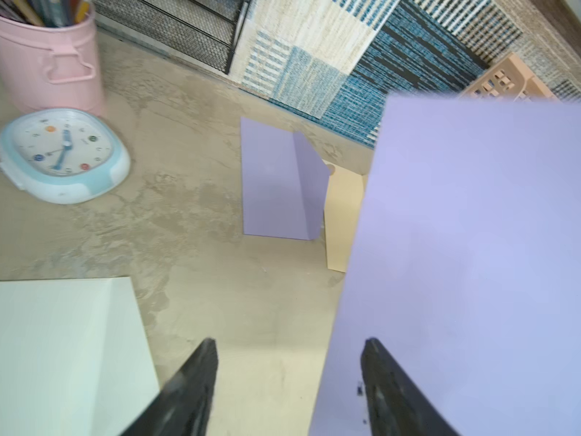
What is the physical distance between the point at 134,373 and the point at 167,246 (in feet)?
0.396

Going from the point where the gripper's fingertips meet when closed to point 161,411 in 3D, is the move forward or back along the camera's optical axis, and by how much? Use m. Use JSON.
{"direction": "back", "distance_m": 0.039}

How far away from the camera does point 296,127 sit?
0.508 metres

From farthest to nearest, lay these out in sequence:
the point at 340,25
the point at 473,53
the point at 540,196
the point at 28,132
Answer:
the point at 473,53 > the point at 340,25 > the point at 28,132 > the point at 540,196

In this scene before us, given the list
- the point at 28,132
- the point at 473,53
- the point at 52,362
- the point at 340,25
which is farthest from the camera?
the point at 473,53

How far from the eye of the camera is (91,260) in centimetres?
25.4

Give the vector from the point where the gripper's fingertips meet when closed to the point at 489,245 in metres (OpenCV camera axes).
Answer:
(0.081, -0.037, 0.004)

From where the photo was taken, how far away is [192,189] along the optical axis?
34.0cm

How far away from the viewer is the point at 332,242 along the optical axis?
0.413 meters

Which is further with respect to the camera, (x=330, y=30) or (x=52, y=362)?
(x=330, y=30)

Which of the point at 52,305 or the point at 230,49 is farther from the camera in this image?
the point at 230,49

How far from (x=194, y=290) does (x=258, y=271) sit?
0.267 feet

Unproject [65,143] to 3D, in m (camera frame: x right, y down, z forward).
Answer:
(-0.241, -0.075, 0.260)

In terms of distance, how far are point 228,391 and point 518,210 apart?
284 mm

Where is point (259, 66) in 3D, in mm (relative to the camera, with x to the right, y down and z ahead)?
(-58, -264, 447)

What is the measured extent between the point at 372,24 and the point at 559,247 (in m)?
0.451

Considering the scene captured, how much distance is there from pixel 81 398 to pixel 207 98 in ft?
1.340

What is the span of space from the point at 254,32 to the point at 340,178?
28.8 centimetres

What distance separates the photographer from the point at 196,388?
0.068 meters

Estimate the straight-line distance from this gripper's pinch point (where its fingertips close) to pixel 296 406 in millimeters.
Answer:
241

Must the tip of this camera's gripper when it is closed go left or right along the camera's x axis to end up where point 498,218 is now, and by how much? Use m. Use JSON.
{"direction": "right", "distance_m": 0.084}

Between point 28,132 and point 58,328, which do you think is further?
point 28,132

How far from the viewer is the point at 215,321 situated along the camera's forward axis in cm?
28.2

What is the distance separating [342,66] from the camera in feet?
1.522

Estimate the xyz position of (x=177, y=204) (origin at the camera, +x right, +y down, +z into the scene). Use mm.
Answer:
(-148, -17, 320)

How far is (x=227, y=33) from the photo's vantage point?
0.400 meters

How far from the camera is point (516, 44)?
44.6 centimetres
